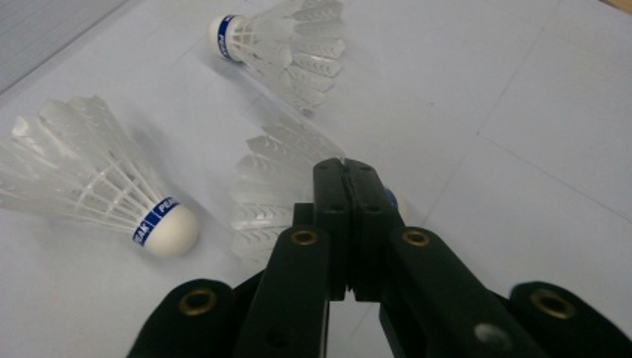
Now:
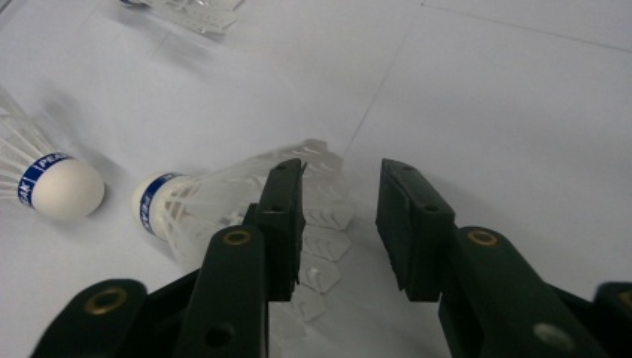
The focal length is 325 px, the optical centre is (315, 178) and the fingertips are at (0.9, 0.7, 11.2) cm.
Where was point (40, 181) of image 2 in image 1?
[159, 225]
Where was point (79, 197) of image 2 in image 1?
[182, 240]
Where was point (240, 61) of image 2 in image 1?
[326, 141]
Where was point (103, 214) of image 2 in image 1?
[193, 254]
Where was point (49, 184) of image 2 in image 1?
[166, 228]
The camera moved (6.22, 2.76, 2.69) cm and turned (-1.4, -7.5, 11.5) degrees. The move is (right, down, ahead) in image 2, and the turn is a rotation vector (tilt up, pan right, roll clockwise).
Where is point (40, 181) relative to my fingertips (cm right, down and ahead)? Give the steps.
In image 1: (159, 225)
Lens distortion: small
Without the rotation = (159, 225) rotated by (1.4, 7.5, -11.5) degrees = (220, 239)
Disparity in x = 220 − 40 = 180 px
Pixels from centre = 220 − 315 = -95 px
Depth = (focal length × move right − pixels from centre × move ahead) / disparity = (325 × 6.22 − (-95) × 2.69) / 180 = (2021.5 − (-255.55)) / 180 = 2277.05 / 180 = 12.7 cm
Right of the camera = (x − centre x) × depth / focal length = (40 − 315) × 12.7 / 325 = -10.7 cm
Down from the camera = (y − centre y) × depth / focal length = (181 − 178) × 12.7 / 325 = 0.1 cm
From the fingertips = (right, down, depth) − fingertips = (-10.7, 0.1, 12.7) − (0.9, 0.7, 11.2) = (-11.6, -0.6, 1.5) cm
Is that point where the fingertips would close? no
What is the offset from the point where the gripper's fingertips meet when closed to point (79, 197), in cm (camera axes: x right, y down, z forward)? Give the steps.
In image 1: (182, 240)
Lens distortion: small
Without the rotation = (182, 240) rotated by (1.4, 7.5, -11.5) degrees = (243, 249)
Disparity in x = 243 − 79 = 164 px
Pixels from centre = 243 − 315 = -72 px
Depth = (focal length × move right − pixels from centre × move ahead) / disparity = (325 × 6.22 − (-72) × 2.69) / 164 = (2021.5 − (-193.68)) / 164 = 2215.18 / 164 = 13.5 cm
Right of the camera = (x − centre x) × depth / focal length = (79 − 315) × 13.5 / 325 = -9.8 cm
Down from the camera = (y − centre y) × depth / focal length = (197 − 178) × 13.5 / 325 = 0.8 cm
From the fingertips = (right, down, depth) − fingertips = (-9.8, 0.8, 13.5) − (0.9, 0.7, 11.2) = (-10.7, 0.1, 2.3) cm
Is that point where the fingertips would close? no
